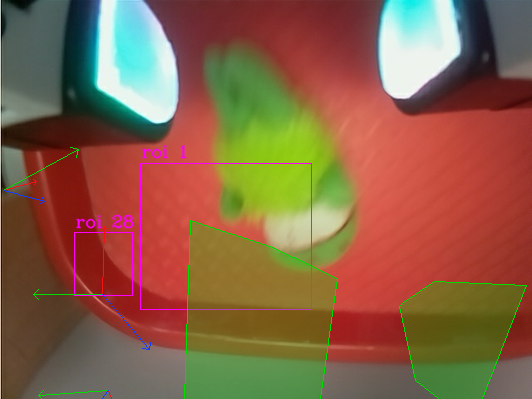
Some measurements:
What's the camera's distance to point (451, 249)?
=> 13.1 cm
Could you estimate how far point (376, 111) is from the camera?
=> 11.5 cm
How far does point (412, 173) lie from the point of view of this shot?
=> 12.2 cm
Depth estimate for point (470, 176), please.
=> 12.0 cm
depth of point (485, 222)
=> 12.6 cm
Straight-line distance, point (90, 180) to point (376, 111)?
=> 14.0 cm
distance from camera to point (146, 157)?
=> 12.7 cm
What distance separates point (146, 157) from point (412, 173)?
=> 12.3 cm
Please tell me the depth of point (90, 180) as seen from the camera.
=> 13.3 cm
